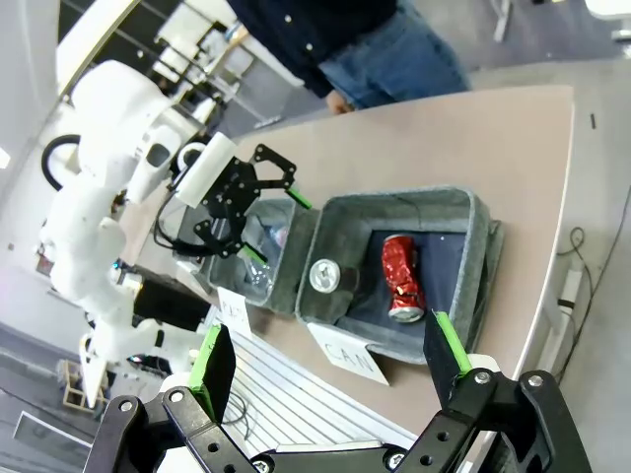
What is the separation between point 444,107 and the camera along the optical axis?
2.063 ft

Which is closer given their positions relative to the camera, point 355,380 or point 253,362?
point 355,380

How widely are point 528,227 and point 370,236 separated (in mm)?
288

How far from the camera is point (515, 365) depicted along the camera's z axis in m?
0.359

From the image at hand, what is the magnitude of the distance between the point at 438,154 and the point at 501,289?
289 millimetres

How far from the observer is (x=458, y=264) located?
0.470 m

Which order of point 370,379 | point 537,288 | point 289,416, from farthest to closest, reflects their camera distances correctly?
point 289,416, point 370,379, point 537,288

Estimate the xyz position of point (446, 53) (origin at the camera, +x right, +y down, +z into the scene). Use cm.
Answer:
(34.6, -48.9, 77.5)

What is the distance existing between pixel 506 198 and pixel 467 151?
12.7cm

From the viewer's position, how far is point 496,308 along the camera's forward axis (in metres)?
0.414

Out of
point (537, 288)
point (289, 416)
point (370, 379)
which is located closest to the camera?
point (537, 288)

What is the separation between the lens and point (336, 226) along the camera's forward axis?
61.6 centimetres

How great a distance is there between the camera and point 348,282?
1.897 ft

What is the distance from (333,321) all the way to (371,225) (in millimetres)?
182

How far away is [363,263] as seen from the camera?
0.635 m

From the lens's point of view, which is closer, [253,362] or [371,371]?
[371,371]

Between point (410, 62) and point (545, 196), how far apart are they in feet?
1.756

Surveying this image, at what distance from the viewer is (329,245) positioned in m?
0.614

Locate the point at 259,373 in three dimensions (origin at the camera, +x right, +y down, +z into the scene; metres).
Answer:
(-0.131, 0.335, 0.903)

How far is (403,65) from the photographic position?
0.779 meters

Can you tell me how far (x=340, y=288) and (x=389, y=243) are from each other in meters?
0.109

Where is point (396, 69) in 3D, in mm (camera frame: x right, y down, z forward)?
(214, -435, 790)
